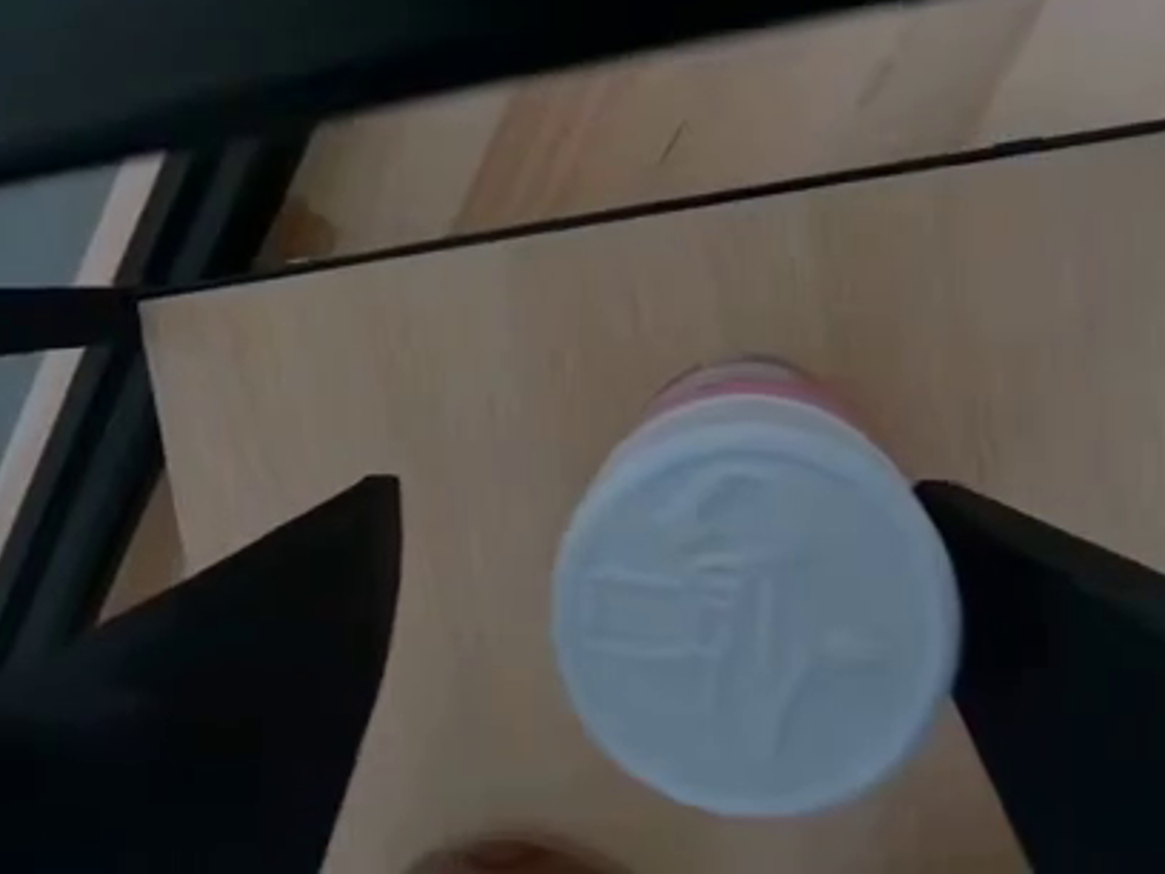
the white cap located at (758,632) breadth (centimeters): 3.7
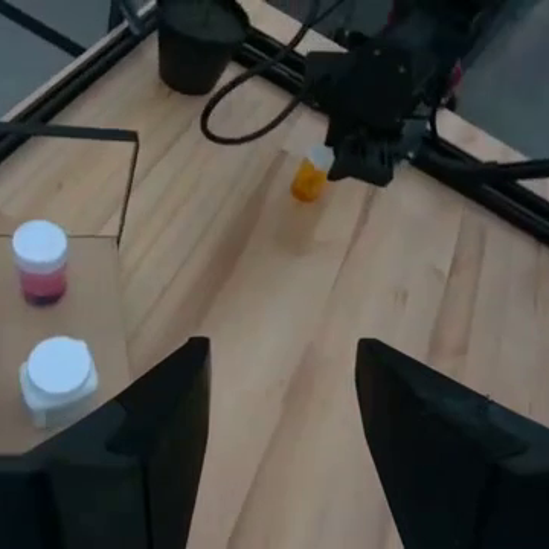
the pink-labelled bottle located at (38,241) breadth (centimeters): 3.5
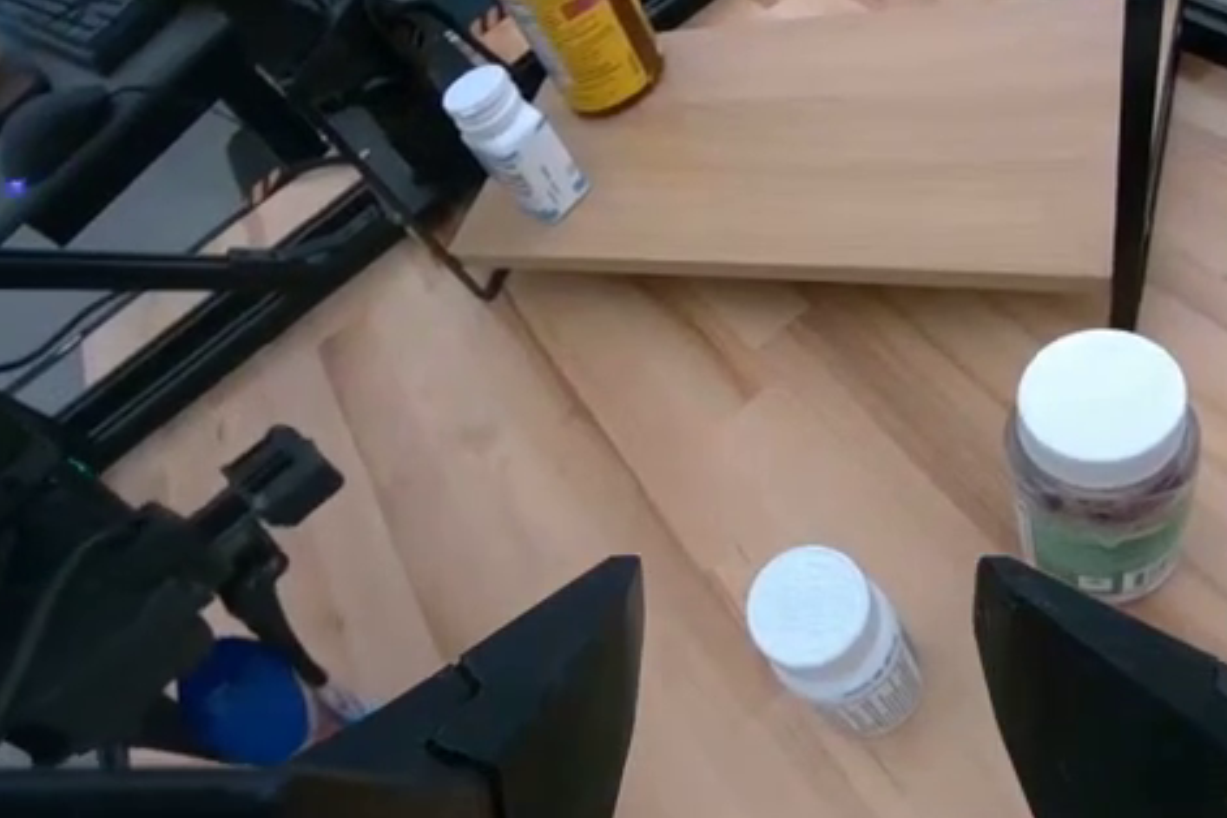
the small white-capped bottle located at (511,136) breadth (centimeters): 4.7
